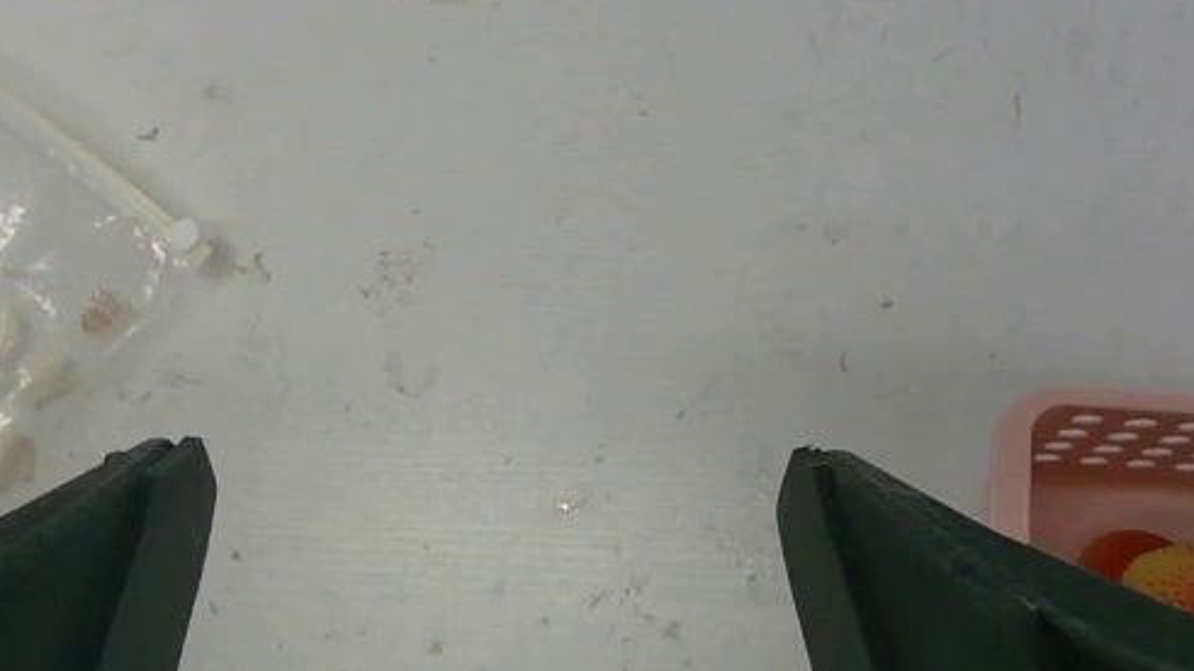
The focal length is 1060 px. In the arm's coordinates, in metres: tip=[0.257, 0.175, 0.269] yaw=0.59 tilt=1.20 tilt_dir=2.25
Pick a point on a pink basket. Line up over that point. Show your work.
Pink basket: pixel (1110, 455)
Spot straight below the gripper: (660, 598)
Gap right in the image ≈ 0.154 m
Gap up in the image ≈ 0.041 m
Image right, in the arm's axes = (cos(yaw), sin(yaw)) = (cos(0.59), sin(0.59)) = (0.831, 0.556)
Image up, in the arm's axes = (-sin(yaw), cos(yaw)) = (-0.556, 0.831)
Move = gap right × image right + gap up × image up = 0.154 × (0.831, 0.556) + 0.041 × (-0.556, 0.831) = (0.105, 0.120) m
Goal = tip + move = (0.257, 0.175) + (0.105, 0.120) = (0.362, 0.295) m
Distance to move = √(0.105² + 0.120²) = 0.159 m
Lined up before the move (within 0.02 m)? 0.159 ≥ 0.02, so no
